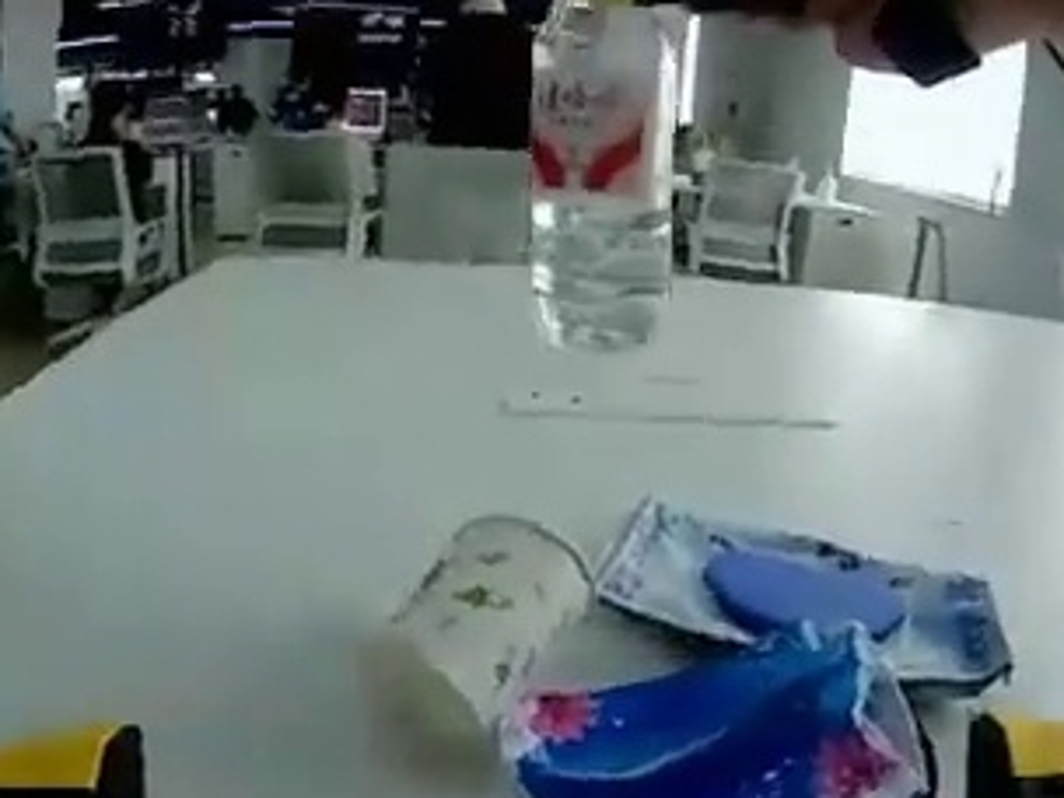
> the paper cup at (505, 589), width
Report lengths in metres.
Approx. 0.052 metres.
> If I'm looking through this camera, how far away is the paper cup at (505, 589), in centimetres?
Approx. 27.1 centimetres.
